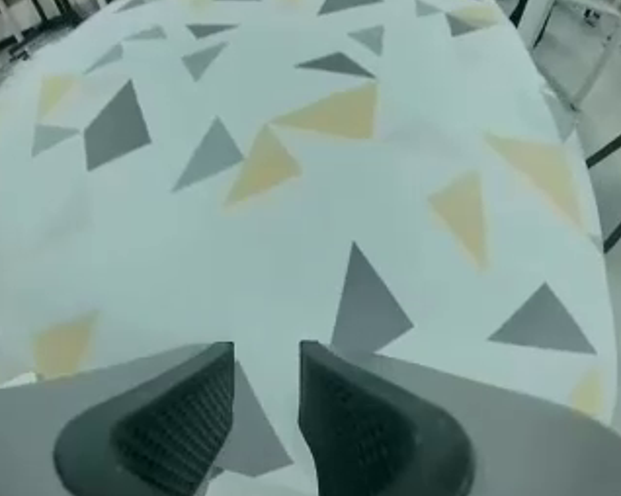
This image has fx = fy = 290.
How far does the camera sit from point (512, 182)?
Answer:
0.204 metres from the camera.
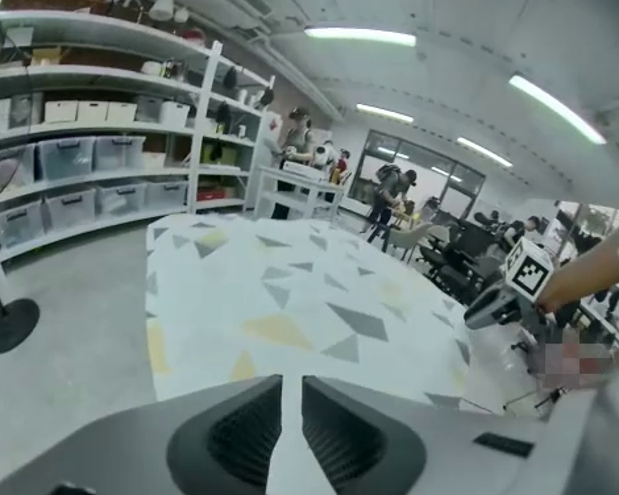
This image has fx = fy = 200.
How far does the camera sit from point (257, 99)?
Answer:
2.367 metres from the camera.
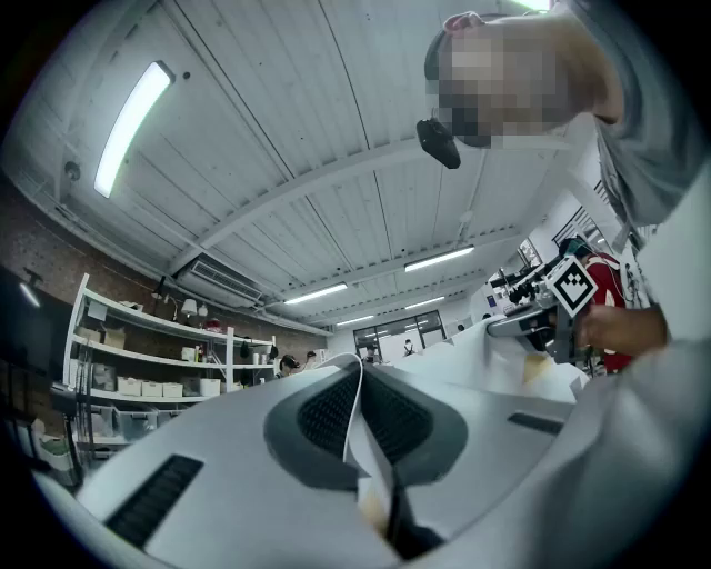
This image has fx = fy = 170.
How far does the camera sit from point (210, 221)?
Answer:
1.486 metres from the camera.
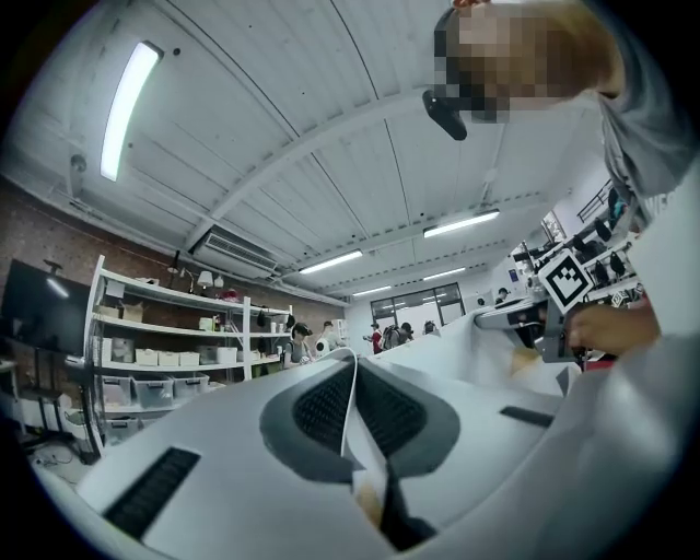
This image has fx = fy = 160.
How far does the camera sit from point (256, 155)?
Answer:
1.218 metres from the camera.
